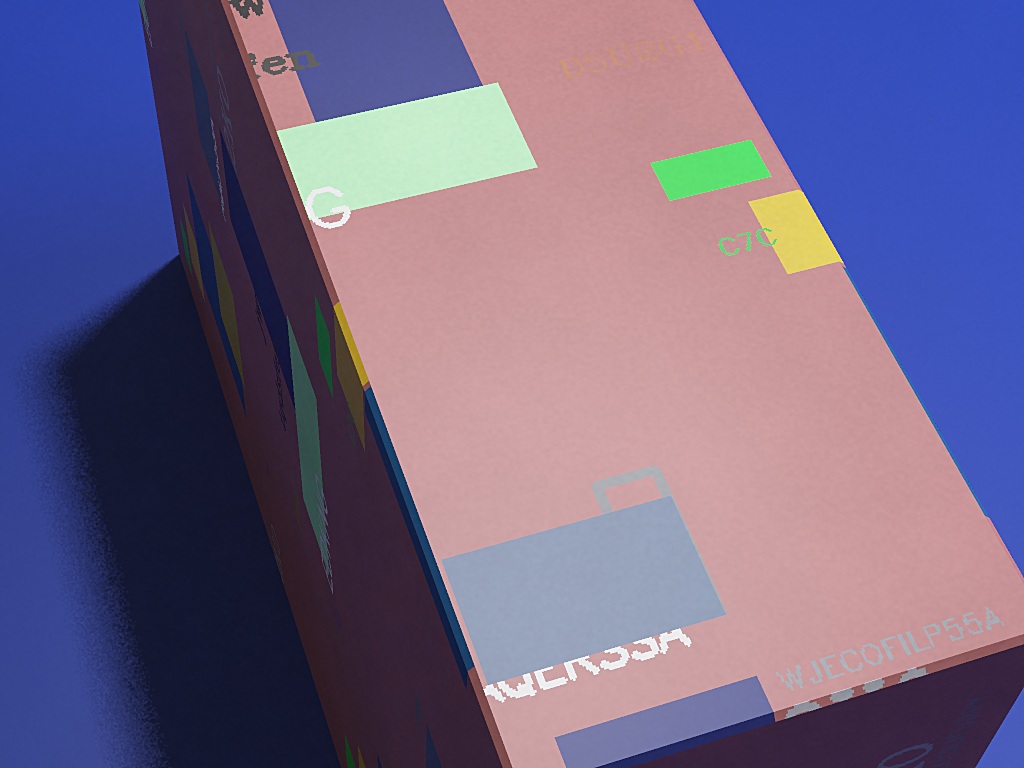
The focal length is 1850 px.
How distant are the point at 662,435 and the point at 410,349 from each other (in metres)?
0.031

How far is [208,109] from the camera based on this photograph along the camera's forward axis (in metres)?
0.301

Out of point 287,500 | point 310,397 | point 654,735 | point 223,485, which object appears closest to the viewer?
point 654,735

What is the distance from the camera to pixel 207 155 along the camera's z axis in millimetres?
321

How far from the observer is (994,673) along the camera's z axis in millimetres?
205

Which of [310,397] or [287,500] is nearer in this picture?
[310,397]

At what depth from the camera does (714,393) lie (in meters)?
0.217

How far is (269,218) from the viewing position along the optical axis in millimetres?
261

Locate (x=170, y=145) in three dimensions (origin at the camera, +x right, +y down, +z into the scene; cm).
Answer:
(-7.2, -5.0, 38.9)

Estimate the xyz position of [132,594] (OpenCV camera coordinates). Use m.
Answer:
(-0.080, 0.044, 0.389)

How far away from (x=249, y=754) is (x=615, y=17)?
18.3 centimetres

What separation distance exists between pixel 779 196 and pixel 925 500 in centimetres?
4.7

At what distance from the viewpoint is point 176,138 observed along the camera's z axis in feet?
1.219

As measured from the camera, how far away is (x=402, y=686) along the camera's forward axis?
0.249 metres

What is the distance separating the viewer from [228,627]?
38.5 centimetres

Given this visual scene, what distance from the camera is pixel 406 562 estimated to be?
218 millimetres

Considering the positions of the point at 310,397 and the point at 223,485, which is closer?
the point at 310,397

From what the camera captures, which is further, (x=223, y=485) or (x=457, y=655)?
(x=223, y=485)

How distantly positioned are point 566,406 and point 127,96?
28.7cm

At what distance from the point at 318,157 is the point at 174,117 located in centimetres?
13.7

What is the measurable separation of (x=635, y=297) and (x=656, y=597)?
0.041m

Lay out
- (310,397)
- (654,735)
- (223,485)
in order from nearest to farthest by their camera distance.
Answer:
(654,735), (310,397), (223,485)

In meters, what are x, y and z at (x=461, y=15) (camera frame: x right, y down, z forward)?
(-0.007, -0.050, 0.252)
